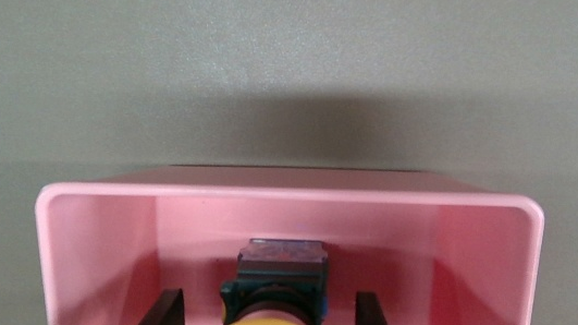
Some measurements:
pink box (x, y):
column 285, row 196
